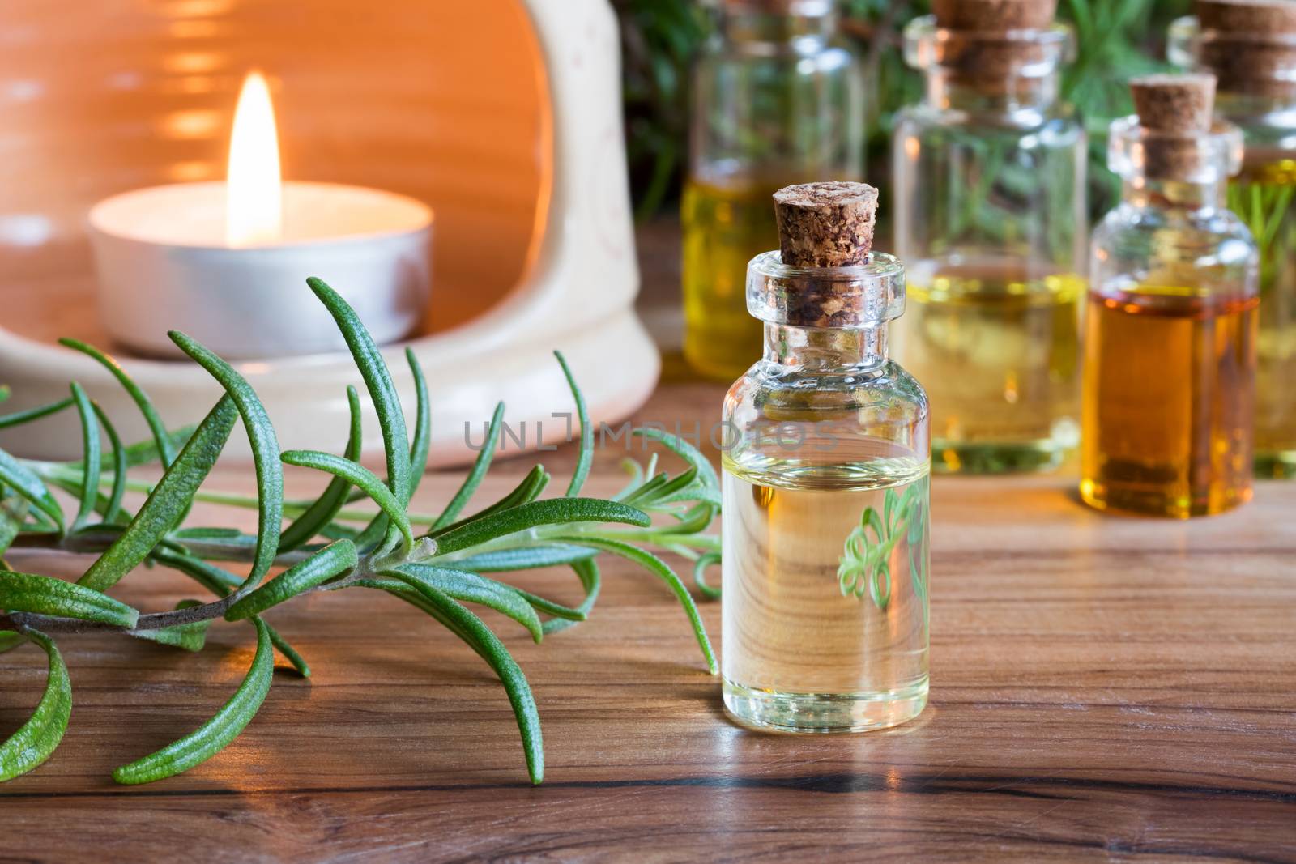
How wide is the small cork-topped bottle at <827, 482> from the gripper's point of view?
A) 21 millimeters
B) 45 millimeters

A)

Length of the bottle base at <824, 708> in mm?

21 millimeters

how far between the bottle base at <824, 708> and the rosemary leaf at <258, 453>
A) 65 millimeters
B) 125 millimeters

A)

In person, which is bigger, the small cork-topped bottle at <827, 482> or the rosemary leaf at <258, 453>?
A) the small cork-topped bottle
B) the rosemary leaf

A)

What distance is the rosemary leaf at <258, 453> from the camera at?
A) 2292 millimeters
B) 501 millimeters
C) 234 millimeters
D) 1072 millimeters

C)

